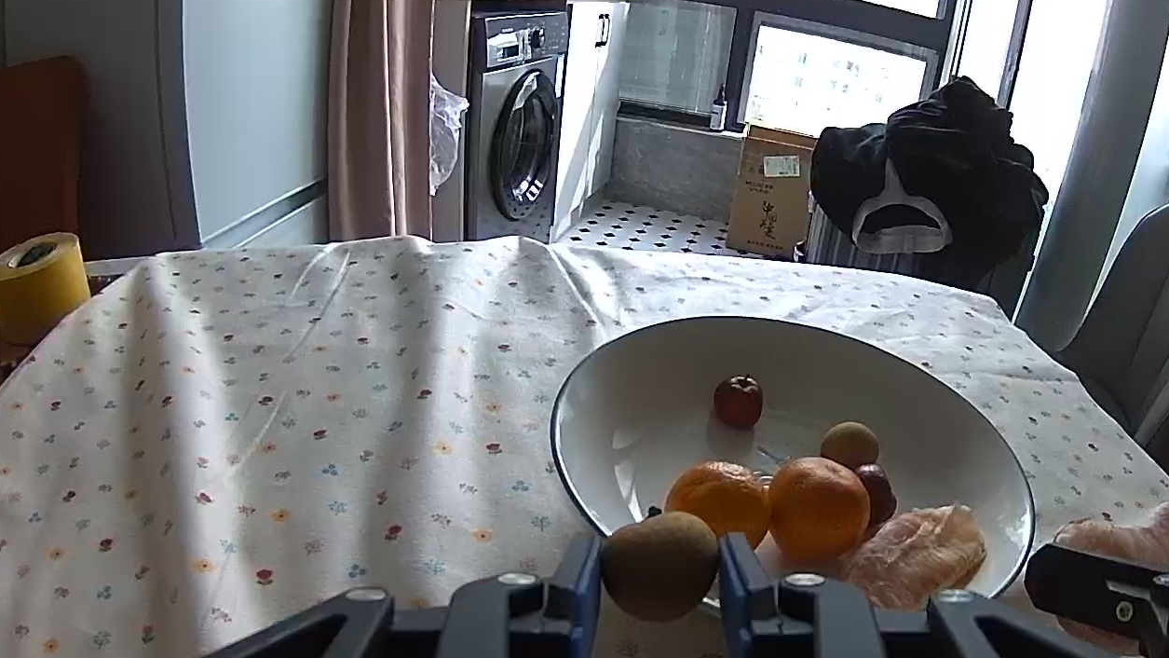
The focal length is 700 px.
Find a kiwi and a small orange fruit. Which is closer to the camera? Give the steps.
Kiwi: at (659, 568), depth ≈ 13.5 cm
Small orange fruit: at (726, 496), depth ≈ 24.6 cm
Compare the depths: 13.5 < 24.6
Closer: kiwi
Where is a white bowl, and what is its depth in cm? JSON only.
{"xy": [632, 416], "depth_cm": 31.5}
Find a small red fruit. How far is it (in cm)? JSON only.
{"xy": [736, 399], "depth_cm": 33.4}
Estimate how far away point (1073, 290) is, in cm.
118.3
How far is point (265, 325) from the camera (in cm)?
37.2
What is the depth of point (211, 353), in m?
0.34
